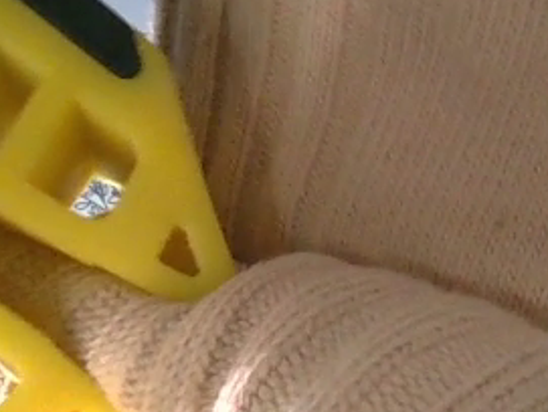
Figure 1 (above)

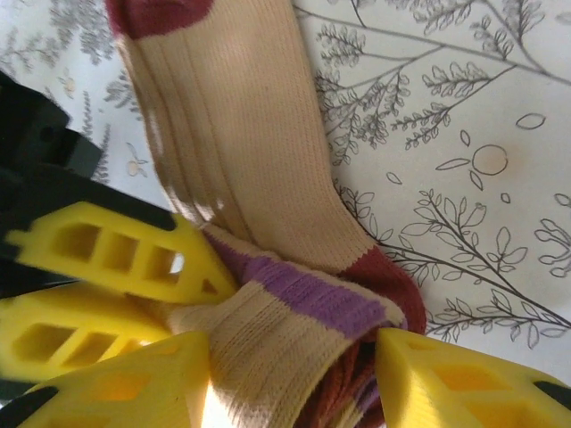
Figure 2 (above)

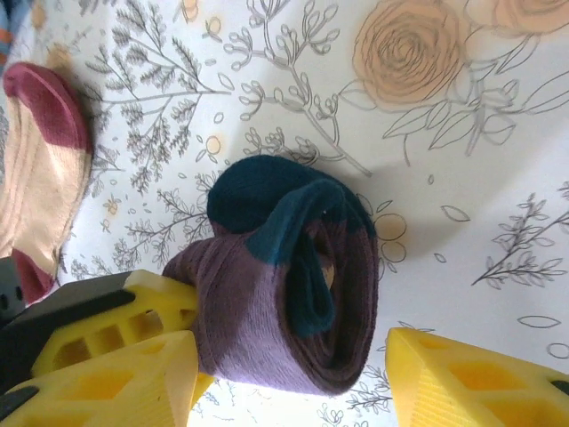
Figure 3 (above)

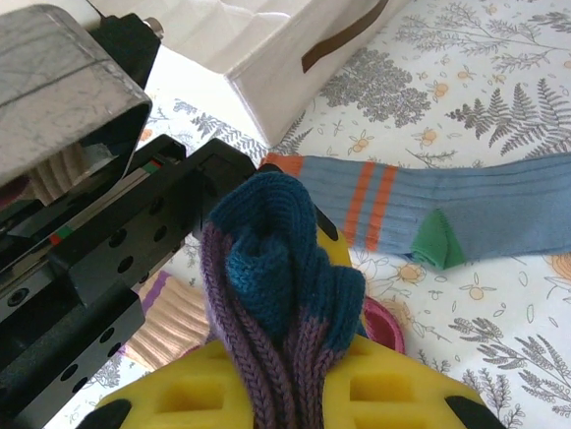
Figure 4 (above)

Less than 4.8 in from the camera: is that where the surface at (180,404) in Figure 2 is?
yep
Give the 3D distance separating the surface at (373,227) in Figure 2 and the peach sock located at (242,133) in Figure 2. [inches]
approx. 2.4 in
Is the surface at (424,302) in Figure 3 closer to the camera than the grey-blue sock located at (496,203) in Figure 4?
yep
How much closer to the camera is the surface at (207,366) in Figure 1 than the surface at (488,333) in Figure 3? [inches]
1.8 in
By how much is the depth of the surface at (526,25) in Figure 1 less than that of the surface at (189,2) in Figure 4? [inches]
13.1 in
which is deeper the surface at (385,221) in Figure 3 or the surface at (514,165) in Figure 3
the surface at (385,221) in Figure 3
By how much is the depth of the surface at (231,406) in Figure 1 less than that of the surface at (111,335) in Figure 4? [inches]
2.3 in
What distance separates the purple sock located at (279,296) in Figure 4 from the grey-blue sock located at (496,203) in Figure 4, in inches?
approx. 10.8 in
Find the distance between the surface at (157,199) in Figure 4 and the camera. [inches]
approx. 4.7 in
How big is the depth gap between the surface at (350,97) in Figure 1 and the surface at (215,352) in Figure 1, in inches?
approx. 1.3 in
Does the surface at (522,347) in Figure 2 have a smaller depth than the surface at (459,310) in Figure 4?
yep
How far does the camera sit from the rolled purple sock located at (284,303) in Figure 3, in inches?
approx. 4.2 in
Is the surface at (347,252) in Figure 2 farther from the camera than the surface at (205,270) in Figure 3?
nope
